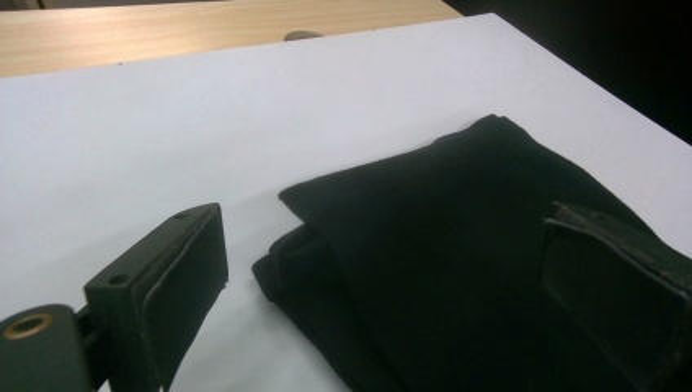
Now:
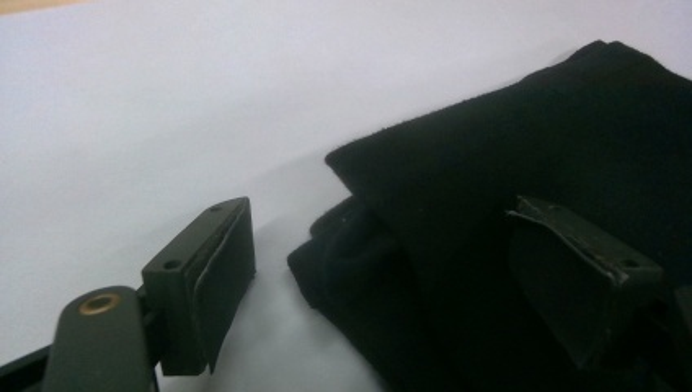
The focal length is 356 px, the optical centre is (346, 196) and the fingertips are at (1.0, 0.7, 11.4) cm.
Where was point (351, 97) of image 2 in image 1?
[302, 149]
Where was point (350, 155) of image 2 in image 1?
[298, 193]
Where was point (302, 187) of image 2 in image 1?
[262, 216]
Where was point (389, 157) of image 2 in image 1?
[327, 196]
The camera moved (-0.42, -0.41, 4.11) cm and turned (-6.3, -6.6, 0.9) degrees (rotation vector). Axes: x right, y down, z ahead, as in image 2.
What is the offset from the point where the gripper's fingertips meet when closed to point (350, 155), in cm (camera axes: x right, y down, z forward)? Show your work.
In image 1: (298, 193)
Lens distortion: small
Corrected for the turn = (298, 193) rotated by (6.3, 6.6, -0.9) degrees = (339, 154)
Shift in x = 339 - 350 = -11 px
Pixels from centre = 339 - 346 = -7 px
Depth = (focal length · move right - pixels from centre · move ahead) / shift = (356 · (-0.42) - (-7) · 4.11) / (-11) = (-149.52 - (-28.77)) / (-11) = -120.75 / (-11) = 11.0 cm
Right of the camera = (x - centre x) · depth / focal length = (350 - 346) · 11.0 / 356 = 0.1 cm
Down from the camera = (y - centre y) · depth / focal length = (155 - 196) · 11.0 / 356 = -1.3 cm
Offset = (right, down, depth) - fingertips = (0.1, -1.3, 11.0) - (1.0, 0.7, 11.4) = (-0.9, -2.0, -0.4) cm
Between the fingers? no
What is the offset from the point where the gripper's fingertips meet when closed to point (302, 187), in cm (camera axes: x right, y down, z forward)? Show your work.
In image 1: (262, 216)
Lens distortion: small
Corrected for the turn = (262, 216) rotated by (6.3, 6.6, -0.9) degrees = (304, 178)
Shift in y = 178 - 187 = -9 px, too small to triangulate
Estimated depth ≈ 12.2 cm
Right of the camera = (x - centre x) · depth / focal length = (302 - 346) · 12.2 / 356 = -1.5 cm
Down from the camera = (y - centre y) · depth / focal length = (187 - 196) · 12.2 / 356 = -0.3 cm
Offset = (right, down, depth) - fingertips = (-1.5, -0.3, 12.2) - (1.0, 0.7, 11.4) = (-2.5, -1.0, 0.8) cm
Between the fingers? maybe
